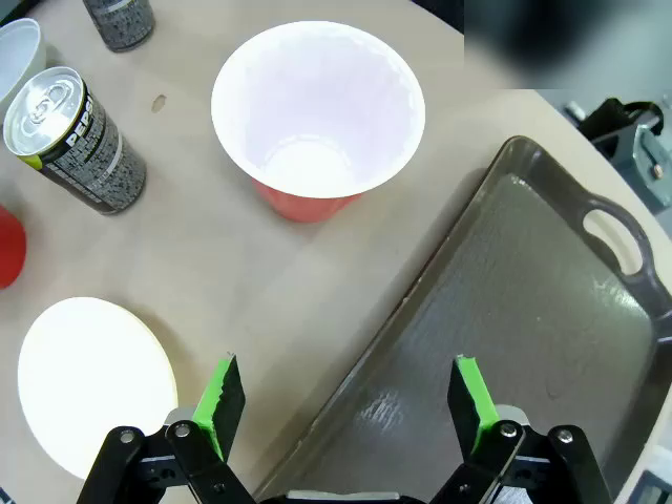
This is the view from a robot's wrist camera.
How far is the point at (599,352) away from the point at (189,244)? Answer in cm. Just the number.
34.1
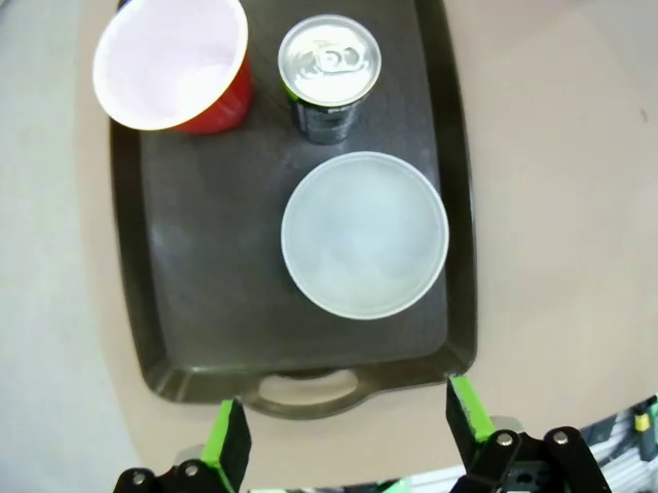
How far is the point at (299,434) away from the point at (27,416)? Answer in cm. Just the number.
30.2
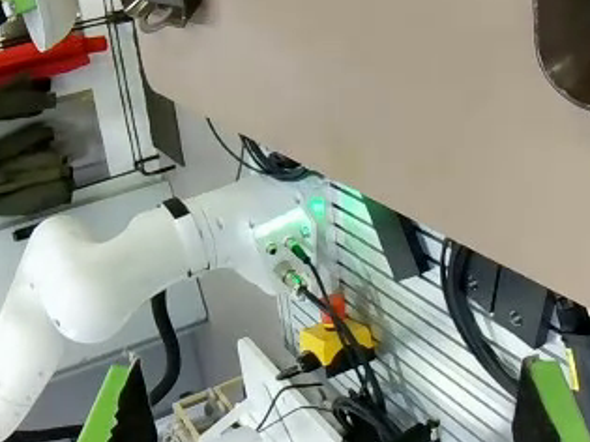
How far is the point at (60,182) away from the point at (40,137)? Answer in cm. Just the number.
34.3
